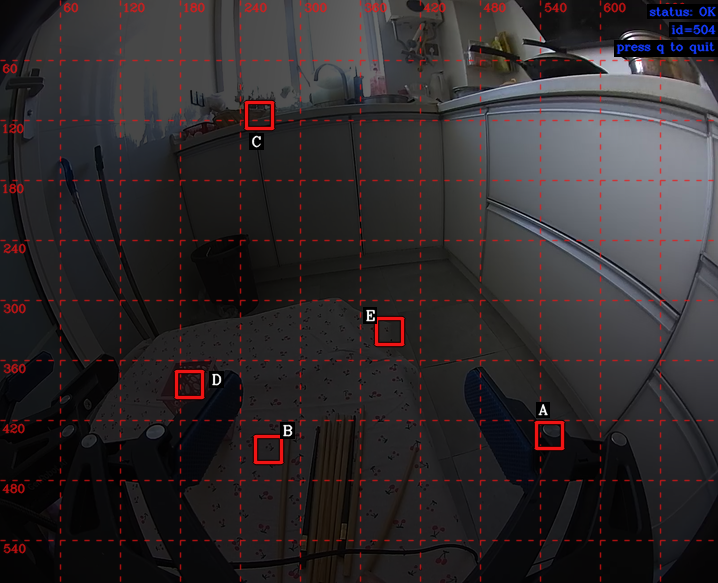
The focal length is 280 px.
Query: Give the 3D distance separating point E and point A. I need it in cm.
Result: 53
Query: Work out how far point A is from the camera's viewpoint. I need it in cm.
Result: 6
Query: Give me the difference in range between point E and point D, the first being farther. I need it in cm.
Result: 23
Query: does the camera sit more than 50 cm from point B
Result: nope
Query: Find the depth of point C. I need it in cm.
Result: 106
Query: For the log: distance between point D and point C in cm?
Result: 125
